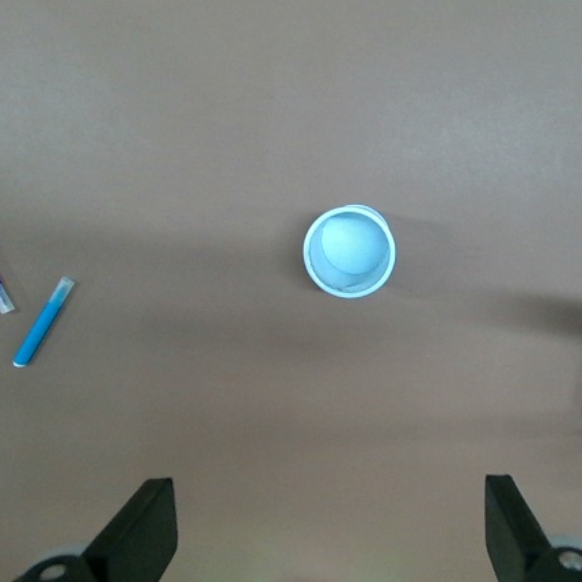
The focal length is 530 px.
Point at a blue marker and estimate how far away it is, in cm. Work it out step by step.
Position in the image: (42, 320)
Edge pixels: (18, 366), (69, 278)
Span in pixels = √((69 - 18)² + (366 - 278)²) = 102 px
Physical span ≈ 13.0 cm
Distance = focal length · physical span / span in pixels = 530 · 13.0 / 102 = 67.5 cm
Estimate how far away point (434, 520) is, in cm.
67.3
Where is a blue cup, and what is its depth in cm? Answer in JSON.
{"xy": [350, 251], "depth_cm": 60.2}
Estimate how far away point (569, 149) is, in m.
0.57
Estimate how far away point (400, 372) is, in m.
0.64
